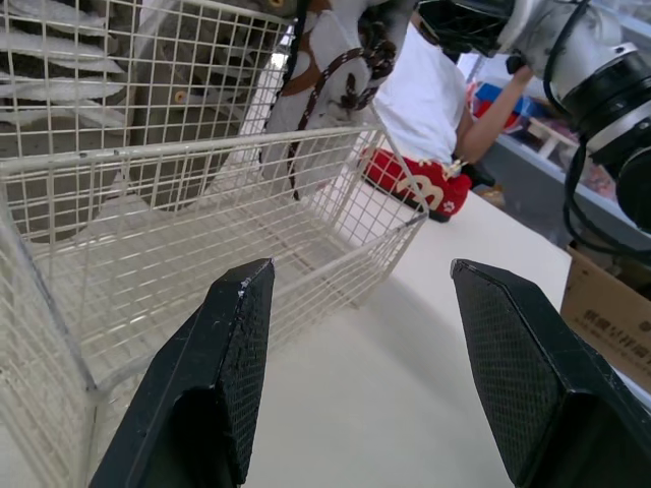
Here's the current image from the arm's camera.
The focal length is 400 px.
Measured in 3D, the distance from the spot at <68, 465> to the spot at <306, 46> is 9.6 inches.
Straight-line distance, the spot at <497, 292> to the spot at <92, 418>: 4.8 inches.
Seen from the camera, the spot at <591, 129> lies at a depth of 12.0 inches.
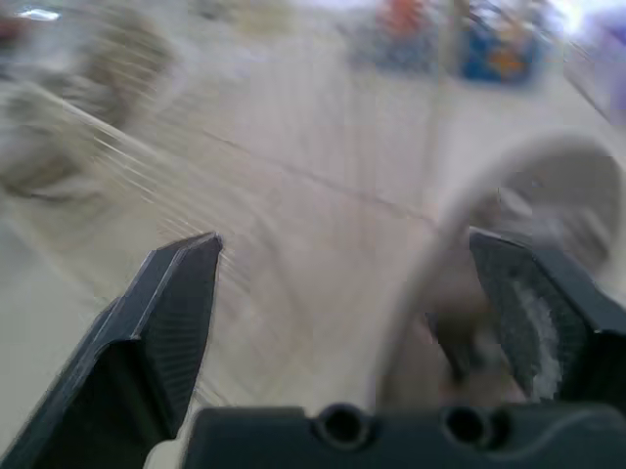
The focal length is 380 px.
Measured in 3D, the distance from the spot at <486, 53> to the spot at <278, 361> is 15.4 inches.
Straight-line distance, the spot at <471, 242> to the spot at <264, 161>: 12.4 inches.
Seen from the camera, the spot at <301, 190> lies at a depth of 14.2 inches.
